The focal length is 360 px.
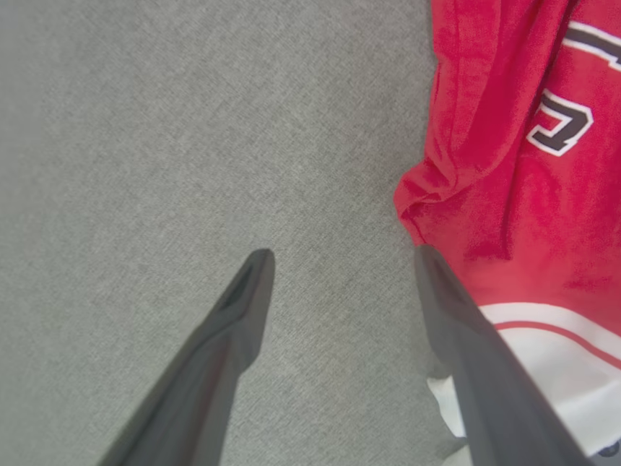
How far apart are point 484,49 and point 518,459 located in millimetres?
152

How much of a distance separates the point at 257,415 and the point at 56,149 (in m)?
0.214

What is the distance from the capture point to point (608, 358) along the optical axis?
137mm

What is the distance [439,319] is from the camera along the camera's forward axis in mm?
80

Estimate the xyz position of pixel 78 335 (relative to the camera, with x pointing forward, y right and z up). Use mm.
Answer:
(258, -155, -69)

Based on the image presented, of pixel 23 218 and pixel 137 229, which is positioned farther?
pixel 23 218

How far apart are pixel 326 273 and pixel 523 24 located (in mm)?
151

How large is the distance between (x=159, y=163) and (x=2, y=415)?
254 millimetres

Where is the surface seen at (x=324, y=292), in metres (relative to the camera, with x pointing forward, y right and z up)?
(0.199, 0.008, -0.033)

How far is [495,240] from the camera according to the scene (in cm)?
15.9

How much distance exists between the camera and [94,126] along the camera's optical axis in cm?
23.6

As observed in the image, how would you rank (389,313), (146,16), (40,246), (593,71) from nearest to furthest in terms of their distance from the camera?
(593,71) < (389,313) < (146,16) < (40,246)

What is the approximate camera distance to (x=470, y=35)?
0.465 feet

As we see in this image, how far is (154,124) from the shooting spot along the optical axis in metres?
0.220

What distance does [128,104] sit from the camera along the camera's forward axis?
22.6 cm

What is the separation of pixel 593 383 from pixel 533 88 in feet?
0.437

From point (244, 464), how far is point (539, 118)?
26.1 centimetres

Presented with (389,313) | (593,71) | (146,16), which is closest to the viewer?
(593,71)

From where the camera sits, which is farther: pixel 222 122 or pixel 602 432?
pixel 222 122

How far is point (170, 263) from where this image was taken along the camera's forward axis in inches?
8.88

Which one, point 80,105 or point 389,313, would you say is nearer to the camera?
point 389,313

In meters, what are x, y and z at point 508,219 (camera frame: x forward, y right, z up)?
(0.156, 0.094, 0.006)

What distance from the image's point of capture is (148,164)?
0.224 meters
